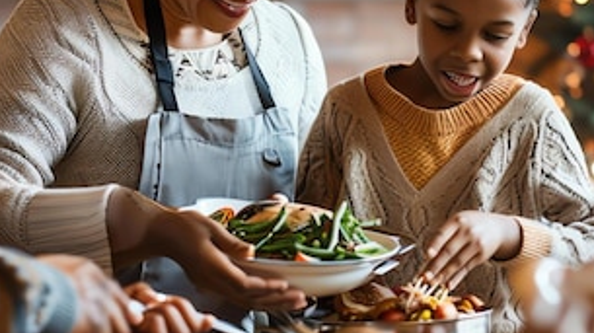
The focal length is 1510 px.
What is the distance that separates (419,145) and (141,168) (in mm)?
448

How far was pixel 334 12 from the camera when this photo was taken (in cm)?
643

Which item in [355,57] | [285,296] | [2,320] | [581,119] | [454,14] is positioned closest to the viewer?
[2,320]

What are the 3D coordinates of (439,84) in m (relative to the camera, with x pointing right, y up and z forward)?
(0.22, 0.13, 2.38)

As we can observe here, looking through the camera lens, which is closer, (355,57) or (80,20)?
(80,20)

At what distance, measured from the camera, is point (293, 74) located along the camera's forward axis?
2.63 m

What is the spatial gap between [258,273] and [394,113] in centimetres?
54

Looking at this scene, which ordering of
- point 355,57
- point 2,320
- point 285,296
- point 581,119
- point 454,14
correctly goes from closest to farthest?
1. point 2,320
2. point 285,296
3. point 454,14
4. point 581,119
5. point 355,57

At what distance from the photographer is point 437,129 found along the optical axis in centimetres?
242

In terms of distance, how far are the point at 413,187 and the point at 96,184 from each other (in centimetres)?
51

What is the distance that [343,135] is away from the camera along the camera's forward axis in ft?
8.19

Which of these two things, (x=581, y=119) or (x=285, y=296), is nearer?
(x=285, y=296)

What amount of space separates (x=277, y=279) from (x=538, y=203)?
1.88 ft

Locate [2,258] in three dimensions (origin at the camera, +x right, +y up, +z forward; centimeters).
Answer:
(-25, -8, 128)

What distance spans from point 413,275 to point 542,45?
388 centimetres

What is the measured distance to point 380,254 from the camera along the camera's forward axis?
7.02 feet

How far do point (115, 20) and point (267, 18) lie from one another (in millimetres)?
320

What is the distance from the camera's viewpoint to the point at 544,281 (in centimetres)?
118

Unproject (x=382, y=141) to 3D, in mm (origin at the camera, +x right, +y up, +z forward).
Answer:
(139, 41, 2445)

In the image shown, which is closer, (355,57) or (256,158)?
(256,158)

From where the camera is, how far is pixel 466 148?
240 centimetres

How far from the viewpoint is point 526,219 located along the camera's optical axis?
2308 mm

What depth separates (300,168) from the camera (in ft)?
8.37
